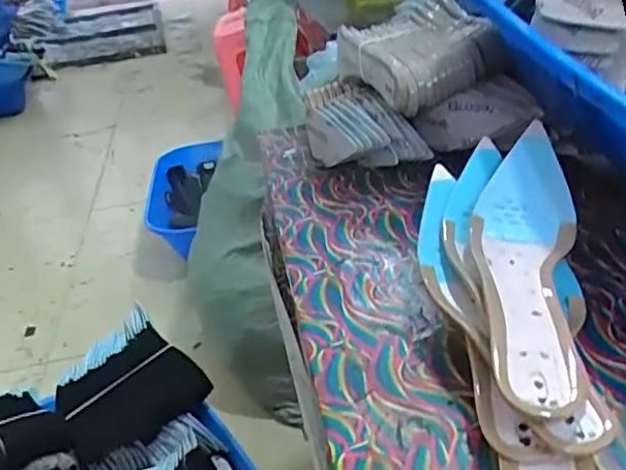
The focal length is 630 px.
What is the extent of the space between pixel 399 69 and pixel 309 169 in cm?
17.9

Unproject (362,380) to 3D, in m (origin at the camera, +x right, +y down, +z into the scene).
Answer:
(0.036, 0.107, 0.461)

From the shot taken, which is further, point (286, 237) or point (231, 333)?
point (231, 333)

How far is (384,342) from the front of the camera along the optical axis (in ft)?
1.625

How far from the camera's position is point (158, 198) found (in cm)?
234.7

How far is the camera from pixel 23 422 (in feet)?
3.519

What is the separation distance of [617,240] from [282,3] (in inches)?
46.28

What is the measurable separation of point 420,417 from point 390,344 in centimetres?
7.7

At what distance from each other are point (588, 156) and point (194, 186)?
1774mm

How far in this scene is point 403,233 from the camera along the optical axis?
0.628 m

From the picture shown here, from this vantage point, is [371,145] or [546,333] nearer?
[546,333]

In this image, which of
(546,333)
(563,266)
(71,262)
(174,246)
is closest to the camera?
(546,333)

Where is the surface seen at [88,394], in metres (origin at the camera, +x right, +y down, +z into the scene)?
(-0.403, 0.287, 1.127)

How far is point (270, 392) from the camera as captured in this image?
1.328 meters

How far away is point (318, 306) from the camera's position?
53.8 cm

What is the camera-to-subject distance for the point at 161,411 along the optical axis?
112.4cm

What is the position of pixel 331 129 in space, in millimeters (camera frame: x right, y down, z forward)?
(21, -121, 724)

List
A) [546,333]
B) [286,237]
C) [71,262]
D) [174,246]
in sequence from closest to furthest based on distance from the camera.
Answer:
[546,333]
[286,237]
[174,246]
[71,262]

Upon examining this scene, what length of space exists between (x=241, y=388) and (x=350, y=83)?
0.781m

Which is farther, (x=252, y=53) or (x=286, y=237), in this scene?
(x=252, y=53)

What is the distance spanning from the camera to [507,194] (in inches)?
20.00

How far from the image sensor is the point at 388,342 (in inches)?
19.52

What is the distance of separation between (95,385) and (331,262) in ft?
2.377
